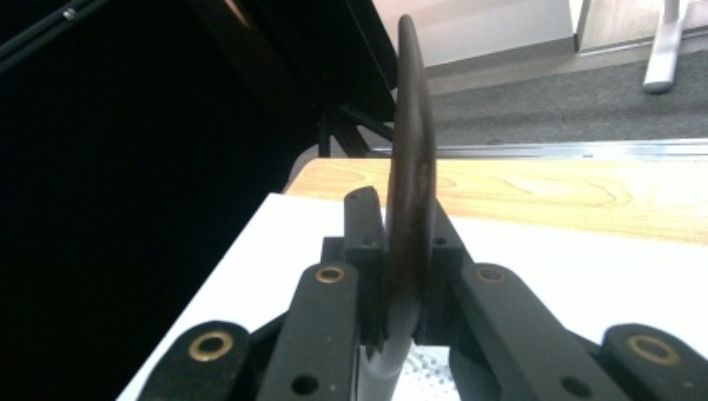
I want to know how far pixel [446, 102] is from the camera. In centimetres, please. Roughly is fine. The depth is 162 cm.
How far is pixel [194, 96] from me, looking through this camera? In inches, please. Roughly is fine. 45 in from the camera.
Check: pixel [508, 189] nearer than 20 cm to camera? No
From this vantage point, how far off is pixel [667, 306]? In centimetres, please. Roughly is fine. Depth: 24 cm.
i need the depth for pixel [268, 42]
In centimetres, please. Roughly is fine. It's roughly 132 cm from the lens.
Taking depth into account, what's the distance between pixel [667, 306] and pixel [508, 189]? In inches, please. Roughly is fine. Close to 7 in.
